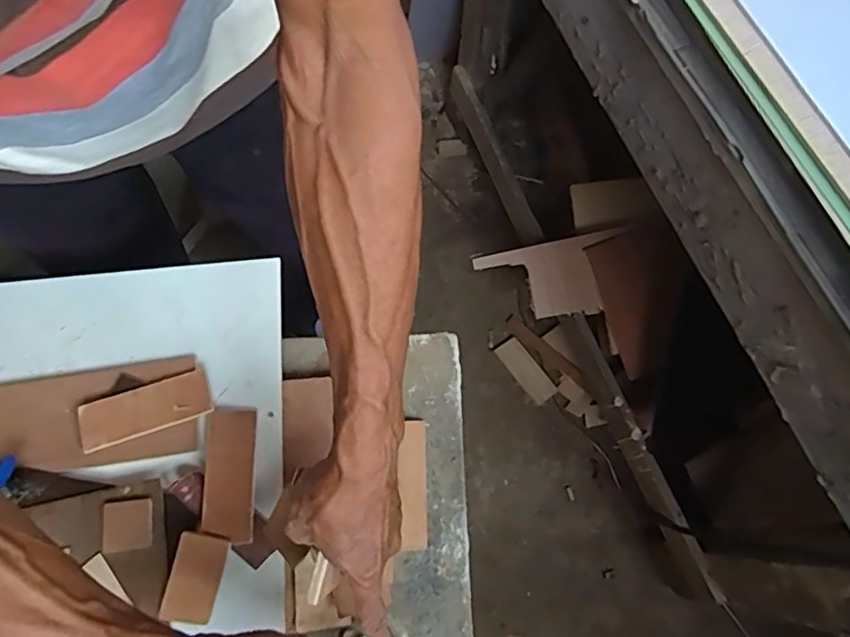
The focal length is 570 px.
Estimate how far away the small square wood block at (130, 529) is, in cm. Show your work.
Edge pixels: (128, 499), (128, 551)
True size ~ 4.3 cm
Size in pixels = 551 - 499 = 52 px
Distance = focal length * true size / size in pixels = 570 * 4.3 / 52 = 47.1 cm
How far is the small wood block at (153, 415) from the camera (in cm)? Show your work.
Edge pixels: (78, 432), (208, 389)
True size ~ 12.1 cm
Size in pixels = sqrt((208 - 78)**2 + (432 - 389)**2) = 137 px
Distance = focal length * true size / size in pixels = 570 * 12.1 / 137 = 50.3 cm
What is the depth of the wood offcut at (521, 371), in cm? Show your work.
Edge pixels: (502, 343), (548, 399)
True size ~ 14.8 cm
Size in pixels = sqrt((548 - 502)**2 + (399 - 343)**2) = 72 px
Distance = focal length * true size / size in pixels = 570 * 14.8 / 72 = 117.2 cm
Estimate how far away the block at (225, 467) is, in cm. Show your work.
Edge pixels: (233, 407), (226, 539)
True size ~ 11.3 cm
Size in pixels = sqrt((233 - 226)**2 + (539 - 407)**2) = 132 px
Distance = focal length * true size / size in pixels = 570 * 11.3 / 132 = 48.8 cm
